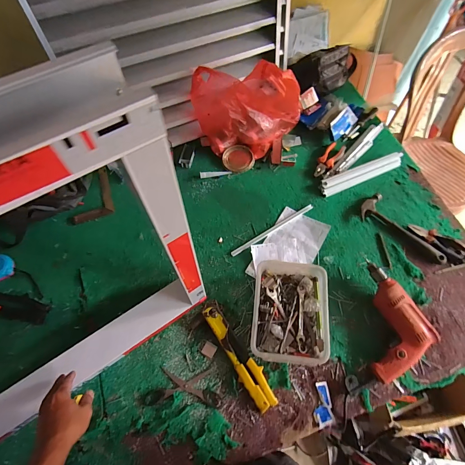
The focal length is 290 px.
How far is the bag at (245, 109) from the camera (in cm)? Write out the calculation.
Edges: (191, 105), (300, 105)
True size parallel to the image plane ≈ 30.9 cm
Apparent size = 300 - 191 = 109 px
Depth = focal length · true size / apparent size = 290 · 30.9 / 109 = 82.2 cm
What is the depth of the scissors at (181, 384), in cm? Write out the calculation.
Edges: (142, 397), (220, 398)
True size parallel to the image plane ≈ 16.9 cm
Apparent size = √((220 - 142)² + (398 - 397)²) = 78 px
Depth = focal length · true size / apparent size = 290 · 16.9 / 78 = 62.8 cm
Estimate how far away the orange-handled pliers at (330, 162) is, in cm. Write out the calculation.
Edges: (344, 145), (317, 177)
True size parallel to the image plane ≈ 13.2 cm
Apparent size = √((344 - 317)² + (177 - 145)²) = 42 px
Depth = focal length · true size / apparent size = 290 · 13.2 / 42 = 91.1 cm
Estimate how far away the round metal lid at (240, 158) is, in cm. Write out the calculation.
Edges: (221, 158), (254, 158)
True size parallel to the image plane ≈ 10.3 cm
Apparent size = 254 - 221 = 33 px
Depth = focal length · true size / apparent size = 290 · 10.3 / 33 = 90.5 cm
